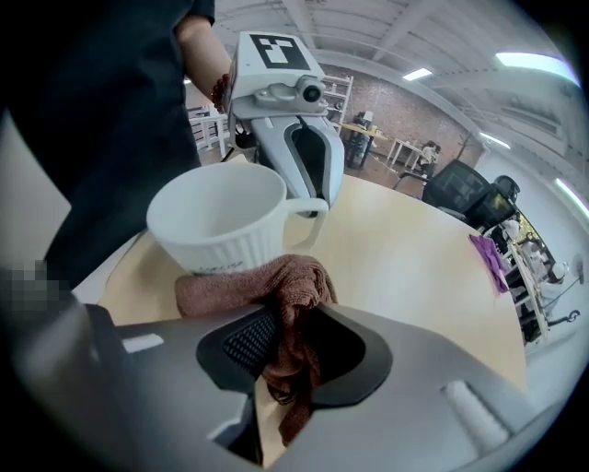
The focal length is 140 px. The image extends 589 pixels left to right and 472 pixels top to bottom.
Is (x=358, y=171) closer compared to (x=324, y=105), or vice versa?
(x=324, y=105)

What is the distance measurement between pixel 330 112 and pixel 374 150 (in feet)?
5.60

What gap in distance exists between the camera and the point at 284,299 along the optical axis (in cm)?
9.2

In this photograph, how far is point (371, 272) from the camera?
0.17 m

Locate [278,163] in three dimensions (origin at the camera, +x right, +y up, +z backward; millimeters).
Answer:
(-16, 57, -105)

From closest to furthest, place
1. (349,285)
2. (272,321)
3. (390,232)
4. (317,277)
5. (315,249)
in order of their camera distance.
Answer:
1. (272,321)
2. (317,277)
3. (349,285)
4. (315,249)
5. (390,232)

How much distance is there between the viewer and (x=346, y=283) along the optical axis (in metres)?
0.16

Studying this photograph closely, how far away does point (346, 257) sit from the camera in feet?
0.61

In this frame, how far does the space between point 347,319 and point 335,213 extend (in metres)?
0.20

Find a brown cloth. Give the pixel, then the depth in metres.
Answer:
[276, 282], 0.102 metres

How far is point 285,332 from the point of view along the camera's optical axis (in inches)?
3.54

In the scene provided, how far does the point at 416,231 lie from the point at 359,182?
0.19 m

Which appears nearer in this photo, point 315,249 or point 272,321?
point 272,321

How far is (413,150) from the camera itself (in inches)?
120.11

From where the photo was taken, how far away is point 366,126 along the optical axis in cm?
217.8

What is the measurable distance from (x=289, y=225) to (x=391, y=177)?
135.38 inches

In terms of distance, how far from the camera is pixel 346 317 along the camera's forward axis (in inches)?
2.84

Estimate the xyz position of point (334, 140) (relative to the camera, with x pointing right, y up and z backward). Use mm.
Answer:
(40, 101, -131)
